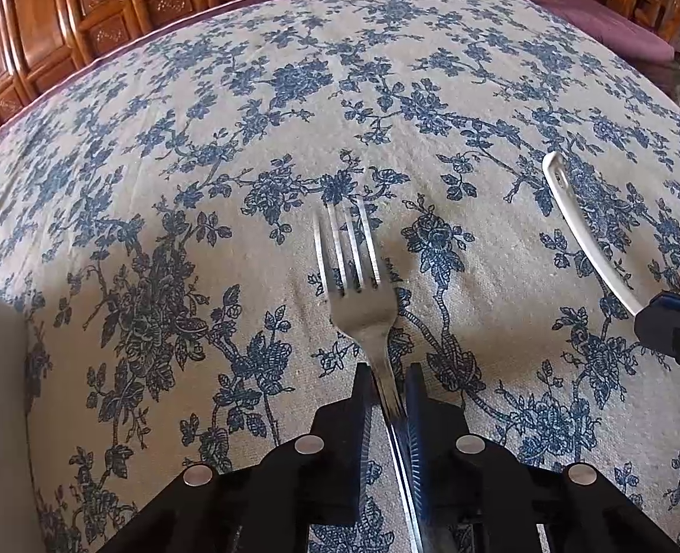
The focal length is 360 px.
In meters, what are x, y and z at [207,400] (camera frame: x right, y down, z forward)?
(-0.054, 0.048, 0.133)

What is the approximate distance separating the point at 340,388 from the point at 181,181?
0.156 meters

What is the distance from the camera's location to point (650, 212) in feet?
0.499

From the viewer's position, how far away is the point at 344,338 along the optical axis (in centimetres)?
14.0

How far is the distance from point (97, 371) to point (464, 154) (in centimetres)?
22.2

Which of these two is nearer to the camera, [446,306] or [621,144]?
[446,306]

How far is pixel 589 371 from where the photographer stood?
0.385 feet

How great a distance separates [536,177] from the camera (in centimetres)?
17.2

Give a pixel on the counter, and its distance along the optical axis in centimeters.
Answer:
(449,77), 23.1 centimeters

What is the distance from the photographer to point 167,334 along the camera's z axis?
150mm

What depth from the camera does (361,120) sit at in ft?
0.686

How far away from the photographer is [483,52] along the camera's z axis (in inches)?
10.01

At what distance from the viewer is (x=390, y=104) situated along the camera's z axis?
217 mm

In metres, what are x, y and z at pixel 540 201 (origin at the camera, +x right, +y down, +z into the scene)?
(0.102, -0.040, 0.163)

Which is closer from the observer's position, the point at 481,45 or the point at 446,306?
the point at 446,306

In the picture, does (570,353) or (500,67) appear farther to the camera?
(500,67)

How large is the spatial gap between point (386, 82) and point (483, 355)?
0.200 metres

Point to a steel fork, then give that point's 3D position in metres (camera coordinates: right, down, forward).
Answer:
(358, 267), at (0.008, -0.004, 0.155)

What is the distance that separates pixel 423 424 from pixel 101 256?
0.640 feet
